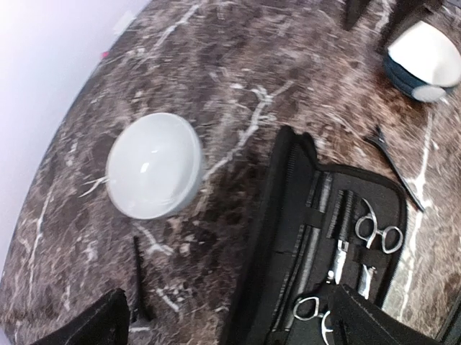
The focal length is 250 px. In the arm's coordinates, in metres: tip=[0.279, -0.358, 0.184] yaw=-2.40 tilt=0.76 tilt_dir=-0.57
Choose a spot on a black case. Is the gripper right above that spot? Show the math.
Black case: pixel (290, 230)
Spot straight below the gripper: (268, 268)
Gap right in the picture: about 0.025 m
Gap up in the picture: about 0.039 m
Picture right, in the arm's axes = (cos(yaw), sin(yaw)) = (cos(-2.40), sin(-2.40)) = (-0.737, -0.675)
Picture up, in the arm's axes = (-sin(yaw), cos(yaw)) = (0.675, -0.737)
Move = gap right * picture right + gap up * picture up = 0.025 * (-0.737, -0.675) + 0.039 * (0.675, -0.737) = (0.008, -0.046) m
Goal = tip + move = (0.279, -0.358) + (0.008, -0.046) = (0.287, -0.404) m
Length of the move = sqrt(0.008^2 + (-0.046)^2) = 0.047 m
Lined up (within 0.02 m)? 0.047 >= 0.02, so no
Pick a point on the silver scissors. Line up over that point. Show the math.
Silver scissors: pixel (367, 269)
Spot straight below the gripper: (268, 268)
Gap right in the picture: about 0.107 m
Gap up in the picture: about -0.011 m
Picture right, in the arm's axes = (cos(yaw), sin(yaw)) = (cos(-2.40), sin(-2.40)) = (-0.737, -0.675)
Picture up, in the arm's axes = (-sin(yaw), cos(yaw)) = (0.675, -0.737)
Move = gap right * picture right + gap up * picture up = 0.107 * (-0.737, -0.675) + (-0.011) * (0.675, -0.737) = (-0.086, -0.064) m
Goal = tip + move = (0.279, -0.358) + (-0.086, -0.064) = (0.193, -0.422) m
Length of the move = sqrt((-0.086)^2 + (-0.064)^2) = 0.107 m
Lined up before moving (within 0.02 m)? 0.107 >= 0.02, so no
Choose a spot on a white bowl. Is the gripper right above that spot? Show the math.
White bowl: pixel (154, 168)
Spot straight below the gripper: (268, 268)
Gap right in the picture: about -0.134 m
Gap up in the picture: about 0.123 m
Picture right, in the arm's axes = (cos(yaw), sin(yaw)) = (cos(-2.40), sin(-2.40)) = (-0.737, -0.675)
Picture up, in the arm's axes = (-sin(yaw), cos(yaw)) = (0.675, -0.737)
Move = gap right * picture right + gap up * picture up = -0.134 * (-0.737, -0.675) + 0.123 * (0.675, -0.737) = (0.182, 0.000) m
Goal = tip + move = (0.279, -0.358) + (0.182, 0.000) = (0.461, -0.358) m
Length of the move = sqrt(0.182^2 + 0.000^2) = 0.182 m
Lined up (within 0.02 m)? 0.182 >= 0.02, so no
